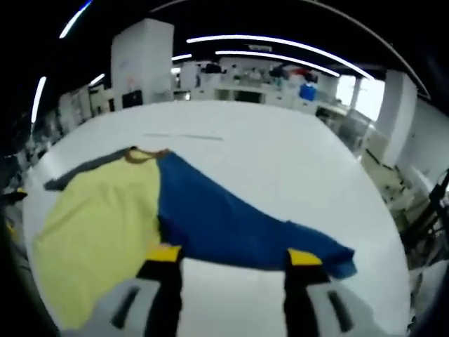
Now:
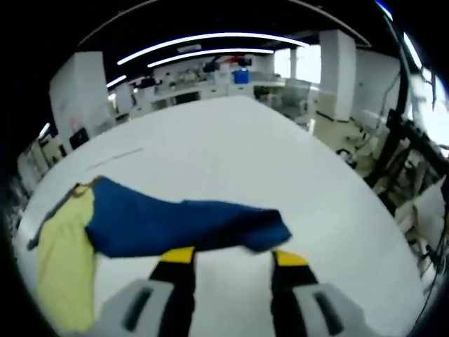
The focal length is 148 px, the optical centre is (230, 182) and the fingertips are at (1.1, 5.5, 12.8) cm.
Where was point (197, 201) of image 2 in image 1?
[302, 226]
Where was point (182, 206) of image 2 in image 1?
[286, 225]
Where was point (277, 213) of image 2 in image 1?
[352, 252]
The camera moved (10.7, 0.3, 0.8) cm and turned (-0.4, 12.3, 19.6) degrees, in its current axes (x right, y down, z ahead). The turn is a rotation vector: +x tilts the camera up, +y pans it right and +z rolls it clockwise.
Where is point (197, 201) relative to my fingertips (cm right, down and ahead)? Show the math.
In image 1: (302, 226)
Lens distortion: too large to triangulate
Estimated depth ≈ 17.3 cm
Right of the camera ≈ -4.0 cm
Down from the camera ≈ 2.4 cm
From the fingertips = (right, down, depth) - fingertips = (-4.0, 2.4, 17.3) - (1.1, 5.5, 12.8) = (-5.1, -3.1, 4.5) cm
Between the fingers? no
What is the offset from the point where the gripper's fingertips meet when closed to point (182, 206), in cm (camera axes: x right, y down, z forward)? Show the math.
In image 1: (286, 225)
Lens distortion: too large to triangulate
Estimated depth ≈ 17.5 cm
Right of the camera ≈ -6.1 cm
Down from the camera ≈ 3.0 cm
From the fingertips = (right, down, depth) - fingertips = (-6.1, 3.0, 17.5) - (1.1, 5.5, 12.8) = (-7.2, -2.5, 4.7) cm
Between the fingers? no
